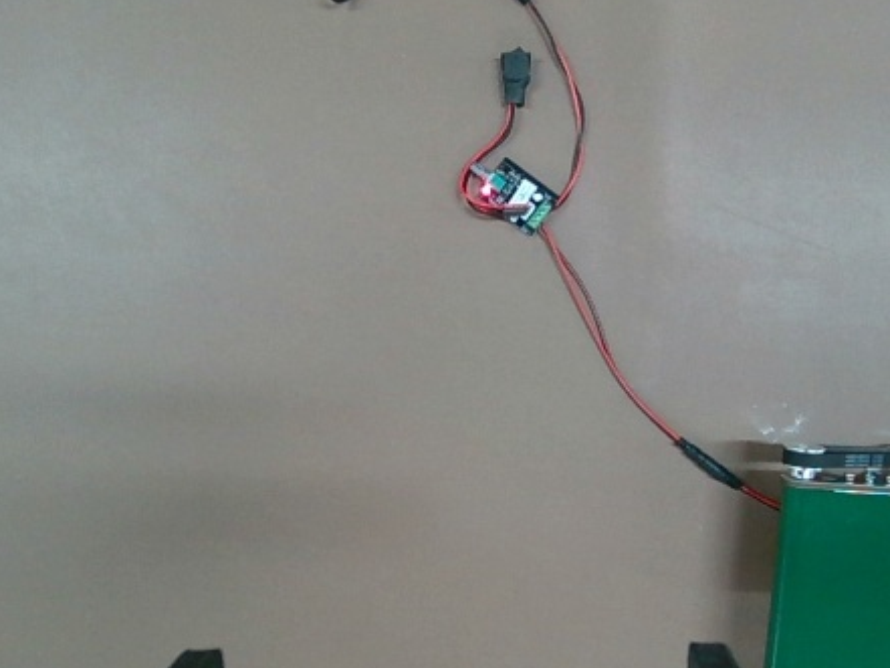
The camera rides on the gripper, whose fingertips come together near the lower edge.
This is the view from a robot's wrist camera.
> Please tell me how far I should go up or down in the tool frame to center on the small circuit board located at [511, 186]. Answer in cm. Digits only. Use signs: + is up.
15.7
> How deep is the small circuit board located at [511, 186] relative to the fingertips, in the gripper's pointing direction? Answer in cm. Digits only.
41.6
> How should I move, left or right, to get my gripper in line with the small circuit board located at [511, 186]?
right
